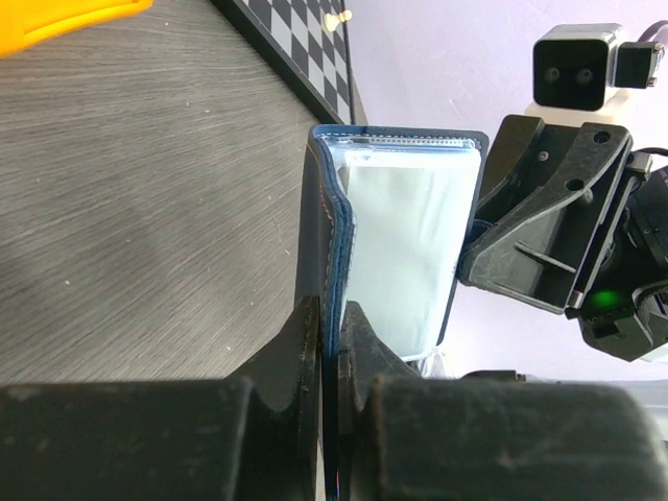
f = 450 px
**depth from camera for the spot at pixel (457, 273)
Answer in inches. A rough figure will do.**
8

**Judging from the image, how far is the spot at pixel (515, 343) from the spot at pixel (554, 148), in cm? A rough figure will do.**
65

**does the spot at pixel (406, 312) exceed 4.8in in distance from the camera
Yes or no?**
yes

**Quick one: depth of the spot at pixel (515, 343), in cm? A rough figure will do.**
82

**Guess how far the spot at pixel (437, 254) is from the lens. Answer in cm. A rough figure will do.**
18

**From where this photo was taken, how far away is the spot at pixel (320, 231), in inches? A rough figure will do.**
5

